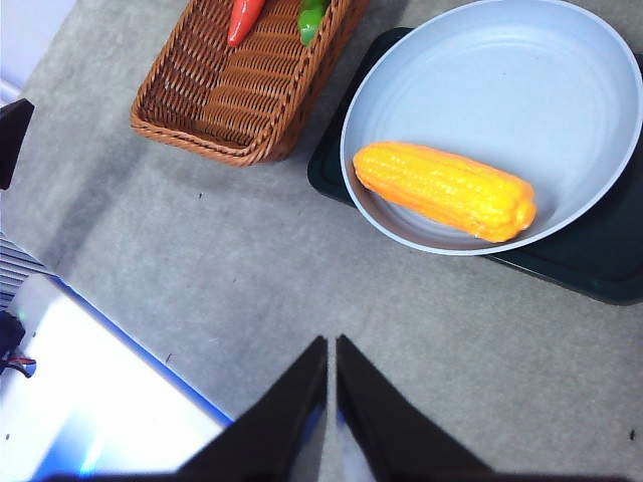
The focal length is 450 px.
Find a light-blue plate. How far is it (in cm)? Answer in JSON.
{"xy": [525, 87], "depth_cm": 33.1}
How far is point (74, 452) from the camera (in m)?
0.416
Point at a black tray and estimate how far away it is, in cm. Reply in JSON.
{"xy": [593, 256], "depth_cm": 27.7}
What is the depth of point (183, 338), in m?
0.407
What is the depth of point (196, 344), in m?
0.398
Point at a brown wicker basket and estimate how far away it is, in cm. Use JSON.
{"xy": [233, 105], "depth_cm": 47.0}
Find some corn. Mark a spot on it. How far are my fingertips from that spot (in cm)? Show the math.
Where the fingertips would meet: at (333, 348), depth ≈ 12.3 cm
Corn: at (460, 193), depth ≈ 28.1 cm
Ahead = object depth − fingertip depth = 28.1 − 12.3 = 15.8 cm
Right of the fingertips ≈ 8.0 cm
Down from the fingertips ≈ -5.8 cm
Distance = √(ahead² + right² + down²) = √(15.8² + 8.0² + (-5.8)²) = 18.6 cm
